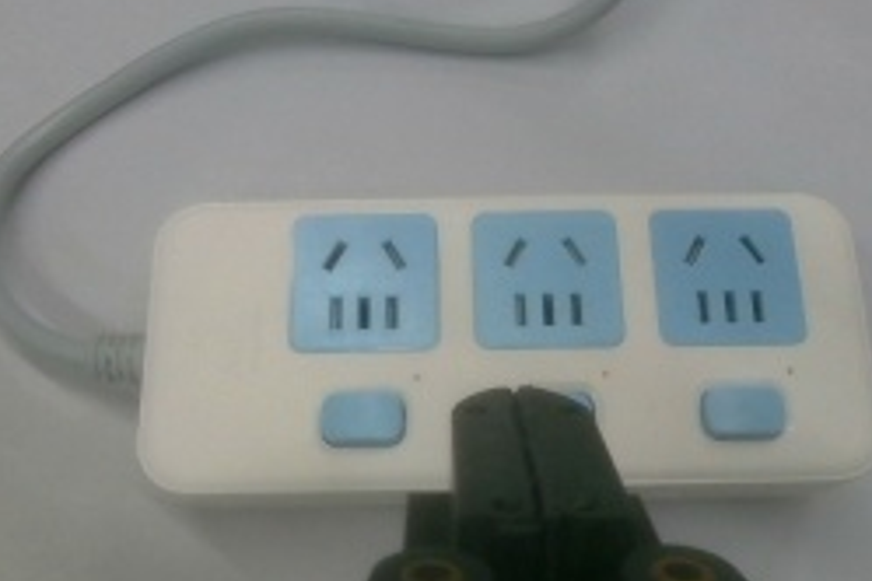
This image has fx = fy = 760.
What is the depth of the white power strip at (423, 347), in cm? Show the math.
Physical size: about 16.3 cm
Endpoints: (147, 351), (865, 342)
Size in the image = sqrt((865 - 147)^2 + (351 - 342)^2) = 718 px
Distance = focal length * physical size / size in the image = 760 * 16.3 / 718 = 17.3 cm
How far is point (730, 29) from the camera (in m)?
0.23
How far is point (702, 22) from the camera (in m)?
0.23
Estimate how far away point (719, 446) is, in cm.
16.7
